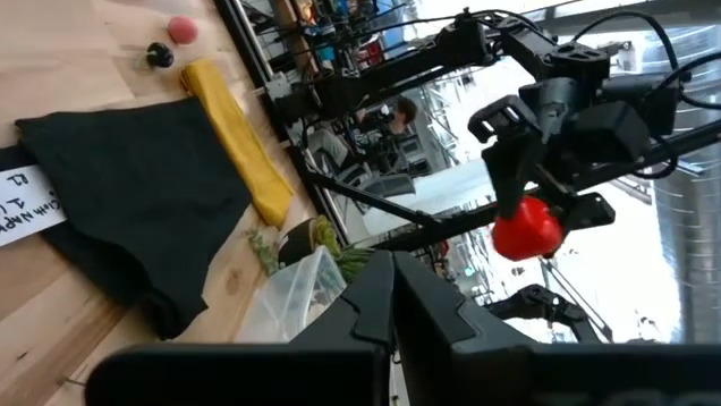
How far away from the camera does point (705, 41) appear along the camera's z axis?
195.4cm

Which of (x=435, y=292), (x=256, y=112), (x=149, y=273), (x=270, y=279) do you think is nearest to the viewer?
(x=435, y=292)

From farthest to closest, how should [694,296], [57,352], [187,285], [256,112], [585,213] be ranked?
[694,296] > [256,112] > [585,213] > [187,285] > [57,352]

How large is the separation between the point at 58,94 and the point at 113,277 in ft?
0.46

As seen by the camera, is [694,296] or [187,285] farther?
[694,296]

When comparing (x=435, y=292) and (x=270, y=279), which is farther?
(x=270, y=279)

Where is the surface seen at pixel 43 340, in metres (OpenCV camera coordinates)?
(-0.168, 0.073, 0.193)

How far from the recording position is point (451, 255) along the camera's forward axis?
3.93m

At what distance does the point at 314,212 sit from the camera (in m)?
0.79

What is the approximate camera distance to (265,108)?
71.8 cm

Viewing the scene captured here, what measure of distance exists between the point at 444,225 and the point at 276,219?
1.406 ft

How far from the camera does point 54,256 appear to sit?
0.703 feet

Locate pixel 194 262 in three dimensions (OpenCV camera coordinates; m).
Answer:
(-0.133, 0.048, 0.293)

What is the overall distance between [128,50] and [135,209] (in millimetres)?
182

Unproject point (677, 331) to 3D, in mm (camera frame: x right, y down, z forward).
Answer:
(2413, 980, 2738)

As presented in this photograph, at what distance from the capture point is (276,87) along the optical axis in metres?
0.75

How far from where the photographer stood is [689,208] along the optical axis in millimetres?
2268

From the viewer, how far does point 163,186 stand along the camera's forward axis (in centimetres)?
31.7

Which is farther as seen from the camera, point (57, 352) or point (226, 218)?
point (226, 218)

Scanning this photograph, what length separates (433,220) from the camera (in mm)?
829

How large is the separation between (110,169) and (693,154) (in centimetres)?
286.8

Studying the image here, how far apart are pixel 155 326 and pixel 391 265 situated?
0.24 m

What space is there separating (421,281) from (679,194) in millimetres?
2978
